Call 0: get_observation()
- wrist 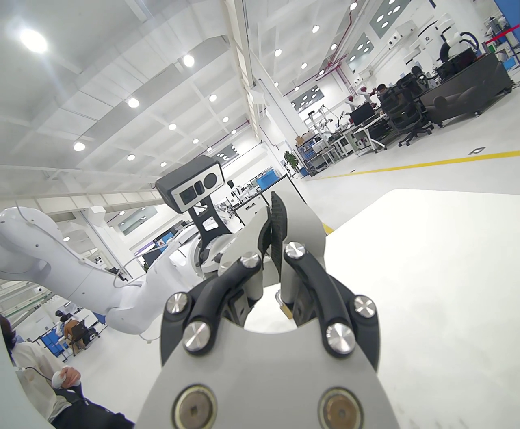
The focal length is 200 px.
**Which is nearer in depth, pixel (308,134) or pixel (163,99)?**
Pixel (163,99)

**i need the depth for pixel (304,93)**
6.96 m

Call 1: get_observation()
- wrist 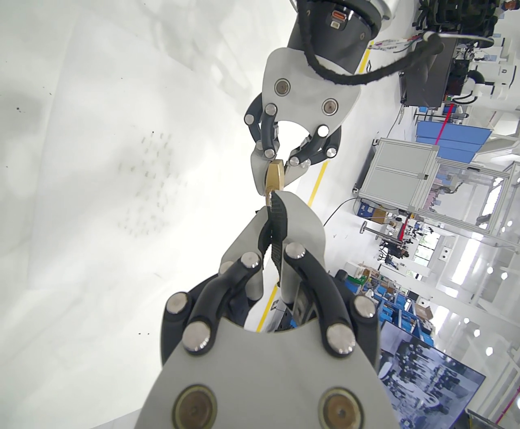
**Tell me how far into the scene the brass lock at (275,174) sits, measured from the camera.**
0.18 m

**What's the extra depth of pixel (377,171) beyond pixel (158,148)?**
2.48 m

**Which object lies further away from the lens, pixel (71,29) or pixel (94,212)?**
Pixel (94,212)

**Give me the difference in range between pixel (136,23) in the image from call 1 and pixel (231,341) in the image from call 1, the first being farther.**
0.13 m

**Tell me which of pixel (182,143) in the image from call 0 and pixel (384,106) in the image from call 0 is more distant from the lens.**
Pixel (182,143) in the image from call 0

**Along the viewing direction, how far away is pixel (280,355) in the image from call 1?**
0.06 m

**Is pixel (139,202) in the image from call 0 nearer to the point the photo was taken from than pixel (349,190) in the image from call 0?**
No

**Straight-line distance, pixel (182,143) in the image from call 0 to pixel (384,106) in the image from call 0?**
5.69 m

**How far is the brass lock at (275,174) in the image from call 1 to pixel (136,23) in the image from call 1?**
0.23 m

